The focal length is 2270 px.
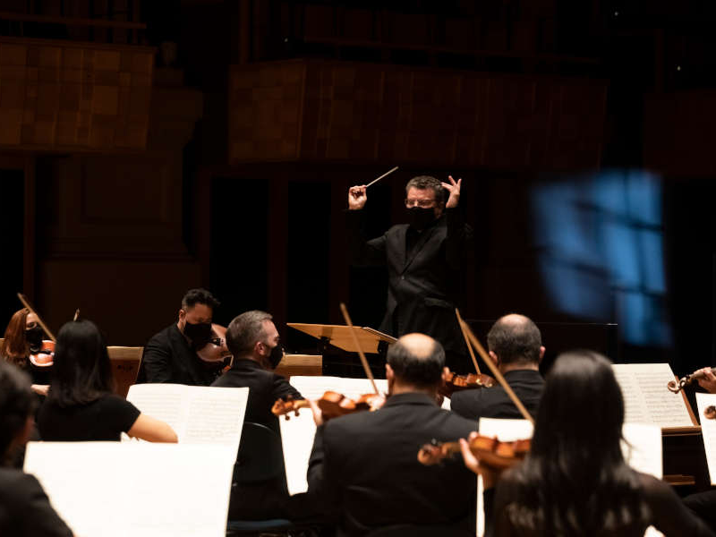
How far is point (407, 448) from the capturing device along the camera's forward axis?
591cm

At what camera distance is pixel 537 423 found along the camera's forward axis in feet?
15.9

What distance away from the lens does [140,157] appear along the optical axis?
17149 millimetres

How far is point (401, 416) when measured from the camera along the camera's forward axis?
6.03 m

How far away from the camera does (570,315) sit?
1899 centimetres

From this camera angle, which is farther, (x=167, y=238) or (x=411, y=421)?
(x=167, y=238)

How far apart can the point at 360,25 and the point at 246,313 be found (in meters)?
9.20

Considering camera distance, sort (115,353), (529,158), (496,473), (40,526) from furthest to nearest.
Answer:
(529,158) → (115,353) → (496,473) → (40,526)

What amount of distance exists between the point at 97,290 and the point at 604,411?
12053 mm

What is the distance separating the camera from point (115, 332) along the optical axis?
54.6 ft

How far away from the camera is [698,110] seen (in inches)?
692

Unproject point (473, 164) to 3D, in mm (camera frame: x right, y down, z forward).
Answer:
(861, -780, 17012)

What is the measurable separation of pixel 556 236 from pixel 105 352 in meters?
11.8

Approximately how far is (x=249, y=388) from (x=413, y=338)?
2025 millimetres

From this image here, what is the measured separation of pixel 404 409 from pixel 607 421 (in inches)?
52.1

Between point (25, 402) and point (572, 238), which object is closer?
point (25, 402)

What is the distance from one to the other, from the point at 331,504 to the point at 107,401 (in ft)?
4.73

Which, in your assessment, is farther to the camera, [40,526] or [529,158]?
[529,158]

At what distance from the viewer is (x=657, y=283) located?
1910 cm

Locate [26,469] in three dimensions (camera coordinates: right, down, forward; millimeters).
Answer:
(-940, 570, 6450)

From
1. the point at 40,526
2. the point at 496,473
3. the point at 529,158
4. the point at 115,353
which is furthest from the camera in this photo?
the point at 529,158

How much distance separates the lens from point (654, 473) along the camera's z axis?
261 inches

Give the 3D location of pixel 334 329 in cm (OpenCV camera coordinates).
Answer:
(-12, 31, 1132)
